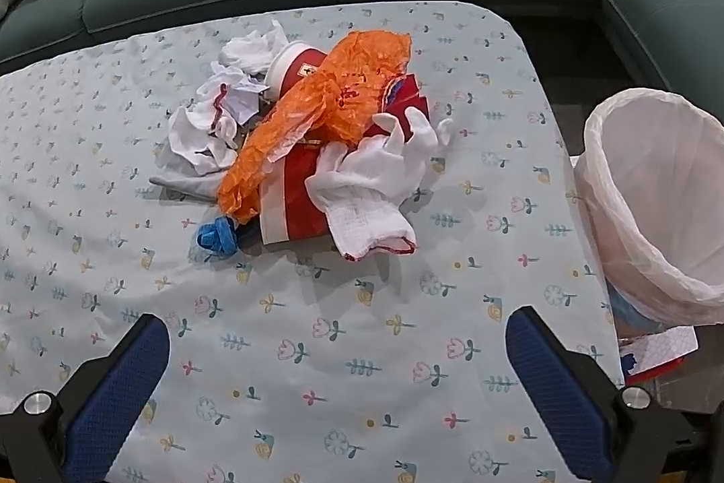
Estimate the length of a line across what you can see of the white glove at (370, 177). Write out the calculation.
True span: about 11.1 cm
Endpoints: (346, 258), (390, 114)
Span in the image = sqrt((390 - 346)^2 + (258 - 114)^2) = 151 px
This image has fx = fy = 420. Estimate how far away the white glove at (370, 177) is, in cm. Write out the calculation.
Distance from the camera = focal length * true span / span in the image = 420 * 11.1 / 151 = 30.9 cm
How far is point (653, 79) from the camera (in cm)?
63.8
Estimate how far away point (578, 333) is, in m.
0.255
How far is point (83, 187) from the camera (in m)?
0.407
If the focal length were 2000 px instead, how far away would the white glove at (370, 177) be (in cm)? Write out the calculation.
Distance from the camera = focal length * true span / span in the image = 2000 * 11.1 / 151 = 147.0 cm
